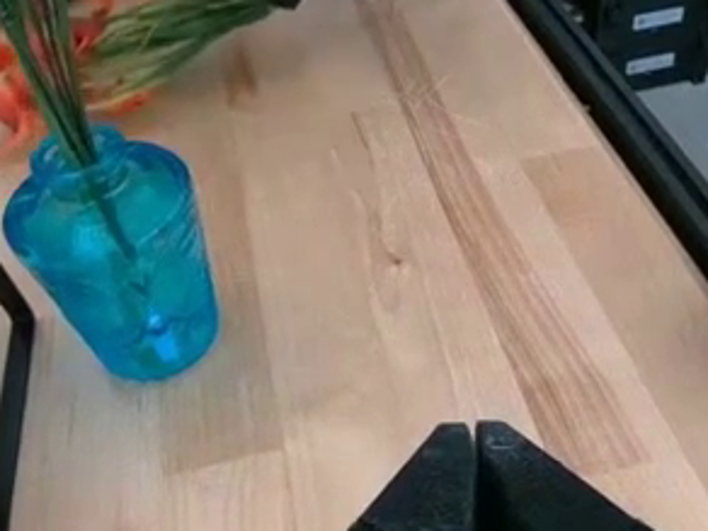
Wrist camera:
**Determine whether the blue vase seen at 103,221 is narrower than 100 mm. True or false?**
True.

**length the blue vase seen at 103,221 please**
Approx. 10.5 cm.

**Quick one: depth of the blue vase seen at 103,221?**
Approx. 27.8 cm.

